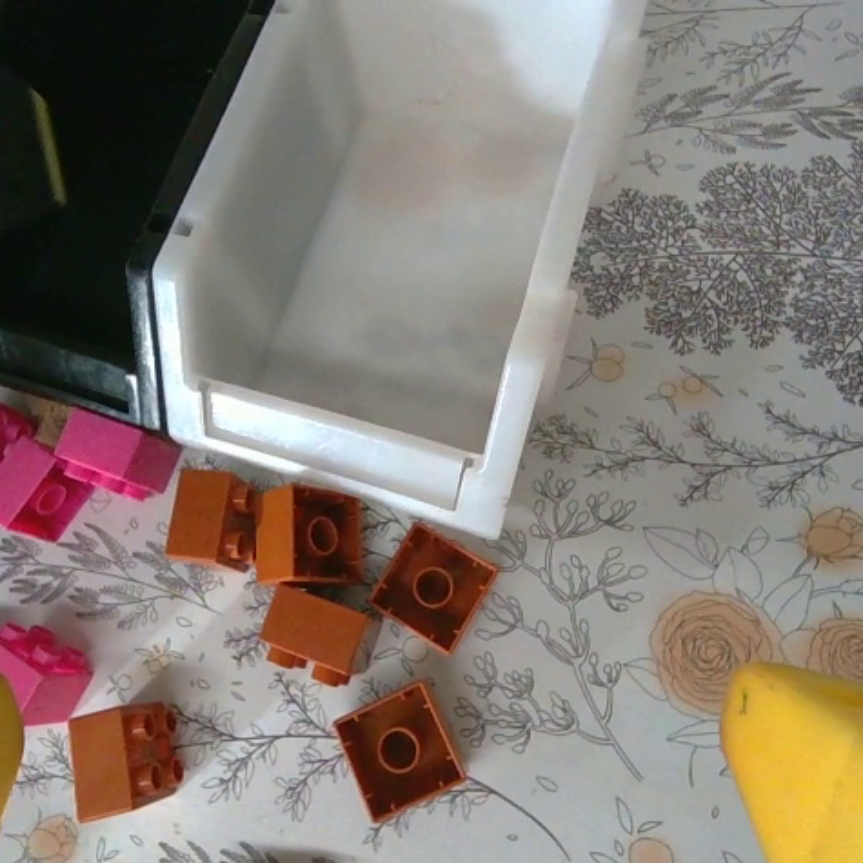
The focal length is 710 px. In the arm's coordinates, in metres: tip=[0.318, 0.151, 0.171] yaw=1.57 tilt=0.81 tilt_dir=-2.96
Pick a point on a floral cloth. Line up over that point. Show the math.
Floral cloth: pixel (727, 507)
Where the gripper would land: (458, 699)
Error right in the image ≈ 0.095 m
Error up in the image ≈ 0.060 m
Image right, in the arm's axes = (cos(yaw), sin(yaw)) = (cos(1.57), sin(1.57)) = (0.001, 1.000)
Image up, in the arm's axes = (-sin(yaw), cos(yaw)) = (-1.000, 0.001)
Move = error right * image right + error up * image up = 0.095 * (0.001, 1.000) + 0.060 * (-1.000, 0.001) = (-0.060, 0.095) m
Goal = tip + move = (0.318, 0.151) + (-0.060, 0.095) = (0.258, 0.246) m
Distance to move = sqrt((-0.060)^2 + 0.095^2) = 0.112 m
Lined up before moving (within 0.02 m)? 0.112 >= 0.02, so no
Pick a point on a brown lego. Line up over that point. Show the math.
Brown lego: pixel (396, 740)
Where the gripper would land: (458, 699)
Error right in the image ≈ -0.019 m
Error up in the image ≈ -0.011 m
Image right, in the arm's axes = (cos(yaw), sin(yaw)) = (cos(1.57), sin(1.57)) = (0.001, 1.000)
Image up, in the arm's axes = (-sin(yaw), cos(yaw)) = (-1.000, 0.001)
Move = error right * image right + error up * image up = -0.019 * (0.001, 1.000) + (-0.011) * (-1.000, 0.001) = (0.011, -0.019) m
Goal = tip + move = (0.318, 0.151) + (0.011, -0.019) = (0.329, 0.132) m
Distance to move = sqrt(0.011^2 + (-0.019)^2) = 0.022 m
Lined up before moving (within 0.02 m)? 0.022 >= 0.02, so no
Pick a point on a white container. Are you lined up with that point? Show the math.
White container: pixel (364, 304)
Where the gripper would land: (458, 699)
Error right in the image ≈ -0.028 m
Error up in the image ≈ 0.152 m
Image right, in the arm's axes = (cos(yaw), sin(yaw)) = (cos(1.57), sin(1.57)) = (0.001, 1.000)
Image up, in the arm's axes = (-sin(yaw), cos(yaw)) = (-1.000, 0.001)
Move = error right * image right + error up * image up = -0.028 * (0.001, 1.000) + 0.152 * (-1.000, 0.001) = (-0.152, -0.028) m
Goal = tip + move = (0.318, 0.151) + (-0.152, -0.028) = (0.166, 0.123) m
Distance to move = sqrt((-0.152)^2 + (-0.028)^2) = 0.155 m
Lined up (within 0.02 m)? 0.155 >= 0.02, so no
